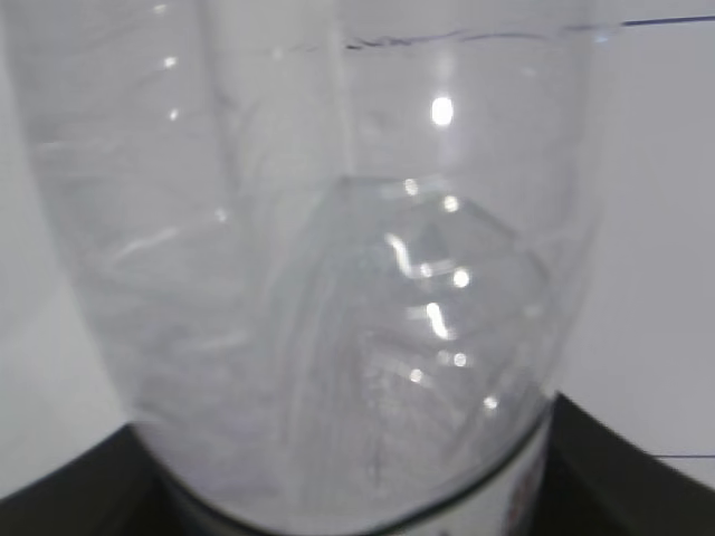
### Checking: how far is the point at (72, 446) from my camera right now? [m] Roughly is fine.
0.37 metres

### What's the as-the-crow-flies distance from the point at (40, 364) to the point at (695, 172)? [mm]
412 millimetres

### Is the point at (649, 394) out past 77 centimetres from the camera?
No

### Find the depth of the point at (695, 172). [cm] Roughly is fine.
33 centimetres

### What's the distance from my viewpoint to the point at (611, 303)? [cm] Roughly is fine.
33 centimetres

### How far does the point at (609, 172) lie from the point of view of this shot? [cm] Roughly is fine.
34 centimetres

